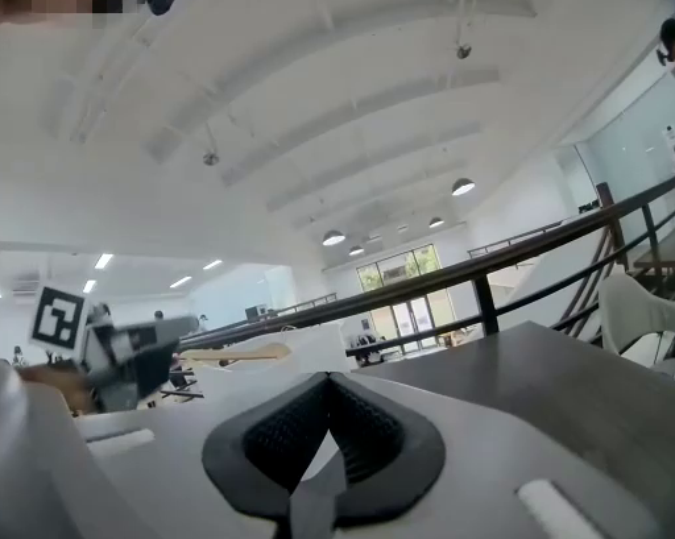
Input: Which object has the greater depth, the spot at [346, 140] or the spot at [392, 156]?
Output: spot at [392, 156]
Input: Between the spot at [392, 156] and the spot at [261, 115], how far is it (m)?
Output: 2.83
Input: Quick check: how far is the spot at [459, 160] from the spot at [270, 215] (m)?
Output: 5.35
